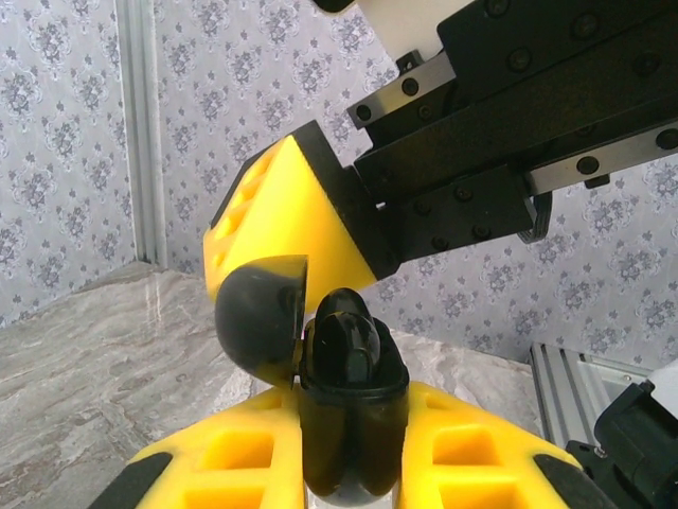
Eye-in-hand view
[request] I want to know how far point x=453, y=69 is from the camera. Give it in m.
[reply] Around 0.12 m.
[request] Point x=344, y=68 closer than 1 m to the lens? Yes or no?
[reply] Yes.
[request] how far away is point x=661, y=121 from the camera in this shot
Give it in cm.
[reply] Around 11 cm.
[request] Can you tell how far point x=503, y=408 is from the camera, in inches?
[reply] Around 21 in.
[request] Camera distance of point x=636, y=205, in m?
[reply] Around 0.57 m.
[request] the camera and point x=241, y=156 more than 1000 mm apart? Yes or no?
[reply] No.
